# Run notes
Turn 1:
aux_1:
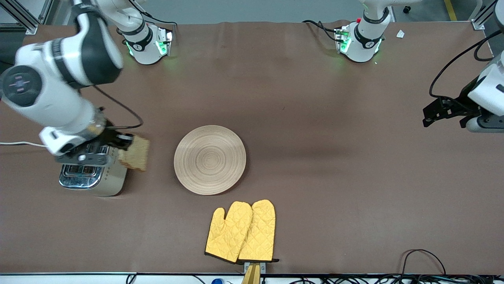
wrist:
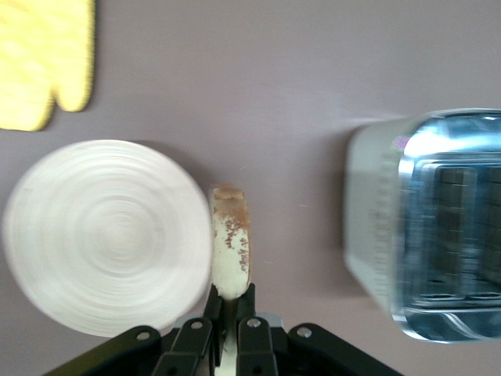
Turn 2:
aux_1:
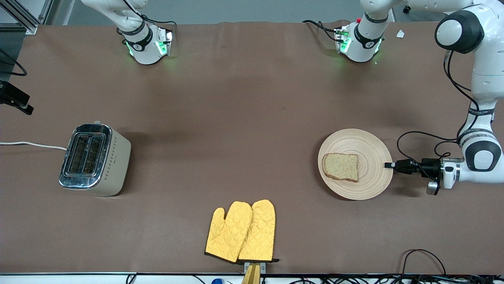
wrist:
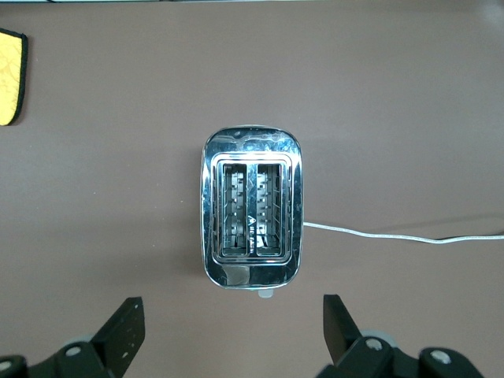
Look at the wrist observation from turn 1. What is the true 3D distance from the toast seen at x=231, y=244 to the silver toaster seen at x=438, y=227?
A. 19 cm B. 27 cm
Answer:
B
